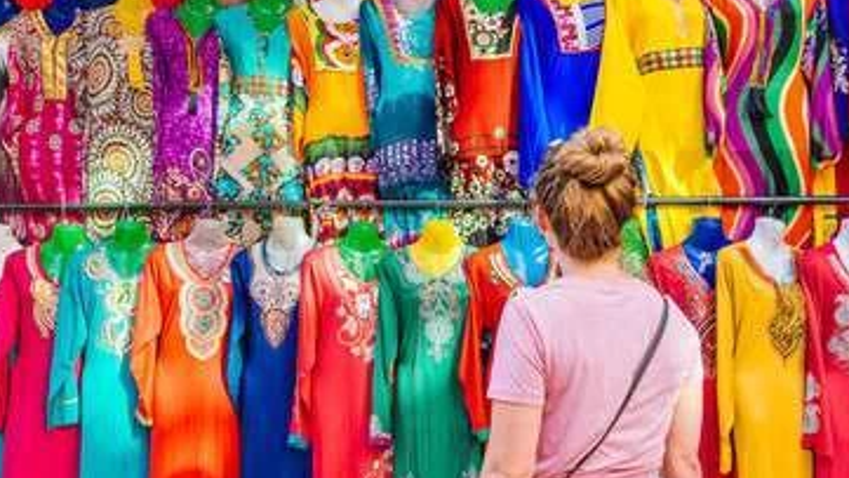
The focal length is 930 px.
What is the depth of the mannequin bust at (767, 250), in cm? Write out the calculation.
Edges: (761, 216), (779, 283)
Actual size ≈ 20.1 cm
Size in pixels = sqrt((779 - 761)^2 + (283 - 216)^2) = 69 px
Depth = focal length * actual size / size in pixels = 930 * 20.1 / 69 = 270.9 cm
